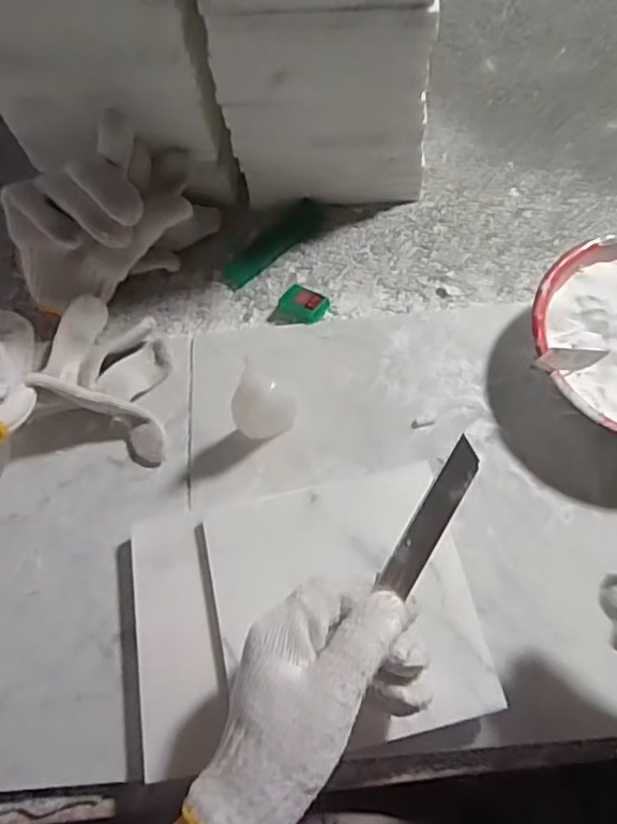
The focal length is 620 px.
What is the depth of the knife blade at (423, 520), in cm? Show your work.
Edges: (472, 446), (388, 592)
Physical size ≈ 8.6 cm
Size in the image = √((472 - 388)² + (592 - 446)²) = 168 px
Depth = focal length · physical size / size in the image = 620 · 8.6 / 168 = 31.7 cm
